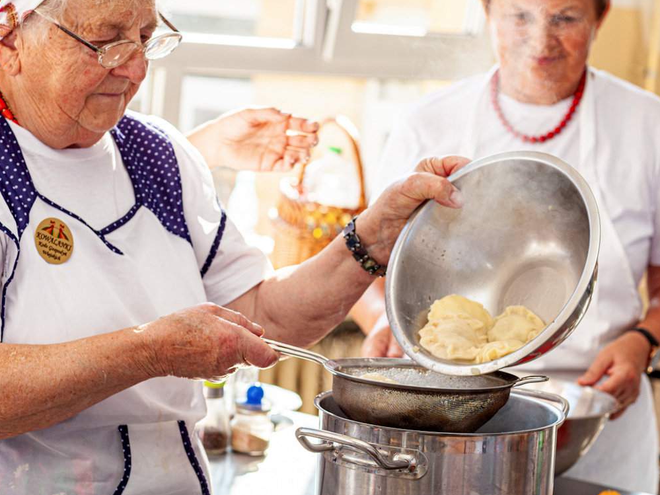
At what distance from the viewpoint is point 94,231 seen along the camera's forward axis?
1.52 m

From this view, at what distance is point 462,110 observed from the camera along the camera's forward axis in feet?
7.88

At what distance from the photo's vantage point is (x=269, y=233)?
146 inches

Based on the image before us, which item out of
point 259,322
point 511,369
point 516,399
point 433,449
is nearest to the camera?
point 433,449

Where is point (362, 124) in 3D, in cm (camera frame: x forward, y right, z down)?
(412, 13, -50)

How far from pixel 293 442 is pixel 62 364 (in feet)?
2.88

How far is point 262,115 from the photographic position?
6.42ft

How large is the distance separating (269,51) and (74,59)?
222cm

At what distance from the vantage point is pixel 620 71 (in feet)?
11.8

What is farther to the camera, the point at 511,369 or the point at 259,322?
the point at 511,369

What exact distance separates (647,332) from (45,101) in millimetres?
1455

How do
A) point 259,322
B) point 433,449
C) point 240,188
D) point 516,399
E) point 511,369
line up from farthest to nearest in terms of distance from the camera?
point 240,188 → point 511,369 → point 259,322 → point 516,399 → point 433,449

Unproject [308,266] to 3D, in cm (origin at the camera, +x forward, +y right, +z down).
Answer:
(175, -4, 3)

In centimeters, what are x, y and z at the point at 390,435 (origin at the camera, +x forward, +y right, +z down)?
(117, 7, 22)

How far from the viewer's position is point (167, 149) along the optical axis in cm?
172

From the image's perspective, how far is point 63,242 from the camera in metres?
1.47

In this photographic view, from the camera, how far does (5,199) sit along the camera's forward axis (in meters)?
1.43

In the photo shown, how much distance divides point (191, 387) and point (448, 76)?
8.34 ft

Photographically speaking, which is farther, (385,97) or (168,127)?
(385,97)

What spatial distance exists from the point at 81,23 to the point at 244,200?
1.80 meters

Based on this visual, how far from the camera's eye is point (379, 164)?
2.45m

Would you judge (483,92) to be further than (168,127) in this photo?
Yes

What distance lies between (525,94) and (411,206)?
2.87 feet
